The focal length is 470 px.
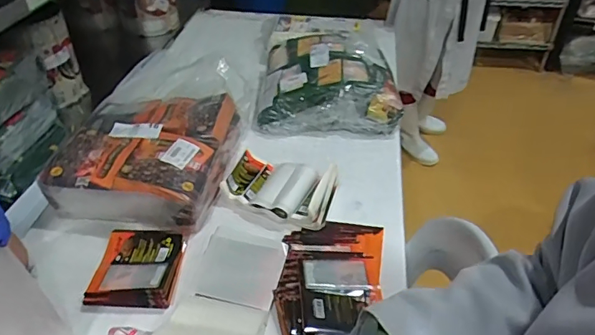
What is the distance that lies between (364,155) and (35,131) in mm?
1013

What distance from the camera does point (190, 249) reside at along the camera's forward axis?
0.891 metres

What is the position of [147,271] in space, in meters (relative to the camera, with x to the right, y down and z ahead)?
(-0.270, 0.187, 0.853)

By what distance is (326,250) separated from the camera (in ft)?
2.913

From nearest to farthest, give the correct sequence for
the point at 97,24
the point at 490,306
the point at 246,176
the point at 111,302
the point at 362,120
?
the point at 490,306 → the point at 111,302 → the point at 246,176 → the point at 362,120 → the point at 97,24

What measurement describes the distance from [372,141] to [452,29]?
0.692 m

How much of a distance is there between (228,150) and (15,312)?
0.569 meters

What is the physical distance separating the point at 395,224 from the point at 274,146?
13.99 inches

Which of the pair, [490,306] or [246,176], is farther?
[246,176]

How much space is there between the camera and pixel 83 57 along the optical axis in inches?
93.45

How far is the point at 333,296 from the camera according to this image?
0.792 metres

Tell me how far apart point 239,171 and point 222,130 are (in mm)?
98

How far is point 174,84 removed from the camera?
4.017 ft

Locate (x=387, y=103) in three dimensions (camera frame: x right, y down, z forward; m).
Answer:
(0.221, -0.157, 1.165)

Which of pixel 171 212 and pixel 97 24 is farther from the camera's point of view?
pixel 97 24

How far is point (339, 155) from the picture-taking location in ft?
3.709

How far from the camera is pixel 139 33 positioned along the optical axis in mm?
2339

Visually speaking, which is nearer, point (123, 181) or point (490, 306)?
point (490, 306)

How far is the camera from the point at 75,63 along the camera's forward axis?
1.827m

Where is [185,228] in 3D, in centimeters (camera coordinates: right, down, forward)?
(-22.3, 12.0, 93.8)

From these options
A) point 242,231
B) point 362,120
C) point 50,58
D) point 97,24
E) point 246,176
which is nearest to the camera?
point 242,231

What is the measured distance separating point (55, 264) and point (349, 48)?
889 mm

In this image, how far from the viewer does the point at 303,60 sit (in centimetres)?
129.4
